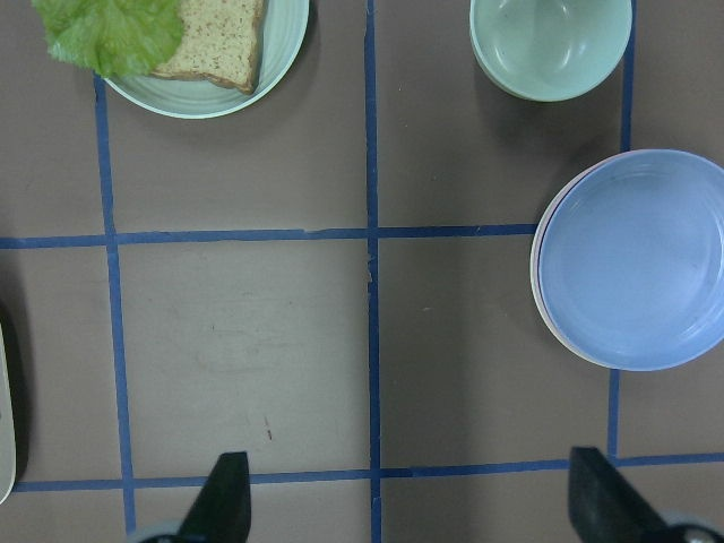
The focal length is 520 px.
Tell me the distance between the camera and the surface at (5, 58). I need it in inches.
Roughly 18.2 inches.

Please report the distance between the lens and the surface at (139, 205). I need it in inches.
Roughly 19.0 inches.

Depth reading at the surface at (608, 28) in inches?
Roughly 17.6 inches.

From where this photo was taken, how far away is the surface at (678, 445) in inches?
Roughly 21.2 inches.

